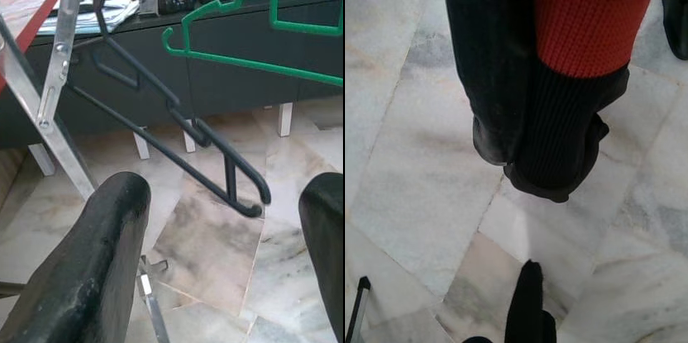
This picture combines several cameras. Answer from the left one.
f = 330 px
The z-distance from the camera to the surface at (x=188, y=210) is 111.3 centimetres.
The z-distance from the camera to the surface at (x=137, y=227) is 9.2 centimetres.
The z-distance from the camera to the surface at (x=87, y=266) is 6.2 centimetres.
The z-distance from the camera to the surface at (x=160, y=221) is 109.7 centimetres.
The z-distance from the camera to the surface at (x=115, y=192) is 8.9 centimetres.
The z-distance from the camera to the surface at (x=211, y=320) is 82.2 centimetres.
